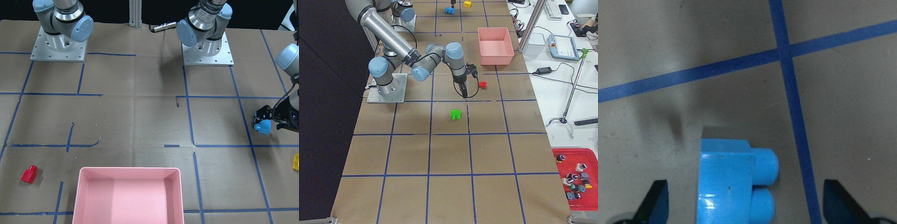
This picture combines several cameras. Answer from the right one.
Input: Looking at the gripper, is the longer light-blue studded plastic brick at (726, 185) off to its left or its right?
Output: left
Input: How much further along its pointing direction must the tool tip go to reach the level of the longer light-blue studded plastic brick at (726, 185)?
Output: 0.6 centimeters
